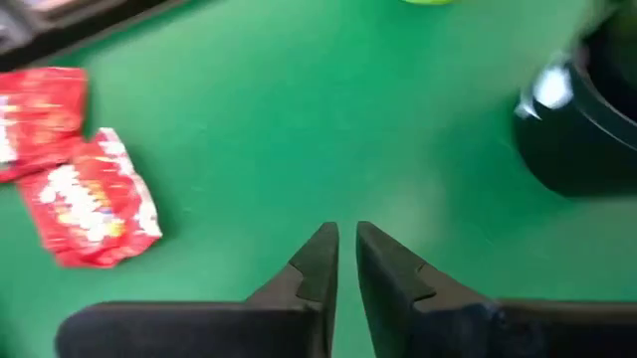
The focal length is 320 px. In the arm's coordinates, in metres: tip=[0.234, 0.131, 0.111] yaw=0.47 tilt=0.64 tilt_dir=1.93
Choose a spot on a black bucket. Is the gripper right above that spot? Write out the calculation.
Black bucket: pixel (587, 130)
Where the gripper would land: (322, 257)
Offset right in the picture ≈ 0.150 m
Offset up in the picture ≈ 0.068 m
Picture right, in the arm's axes = (cos(yaw), sin(yaw)) = (cos(0.47), sin(0.47)) = (0.892, 0.453)
Picture up, in the arm's axes = (-sin(yaw), cos(yaw)) = (-0.453, 0.892)
Move = offset right × picture right + offset up × picture up = 0.150 × (0.892, 0.453) + 0.068 × (-0.453, 0.892) = (0.103, 0.129) m
New position = tip + move = (0.234, 0.131) + (0.103, 0.129) = (0.337, 0.260) m
Length of the move = √(0.103² + 0.129²) = 0.165 m
Lined up (within 0.02 m)? 0.165 ≥ 0.02, so no
